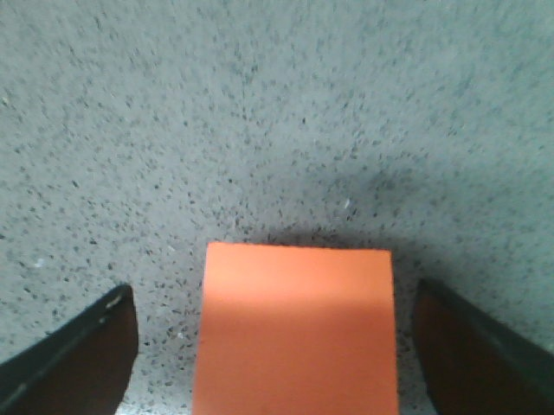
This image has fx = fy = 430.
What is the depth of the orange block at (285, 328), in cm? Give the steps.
Actual size: about 6.0 cm
Edge pixels: (201, 328), (394, 328)
Apparent size = 394 - 201 = 193 px
Depth = focal length * actual size / apparent size = 430 * 6.0 / 193 = 13.4 cm
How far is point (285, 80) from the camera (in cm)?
22.8
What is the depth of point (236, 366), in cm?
12.8
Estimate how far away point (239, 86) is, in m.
0.23
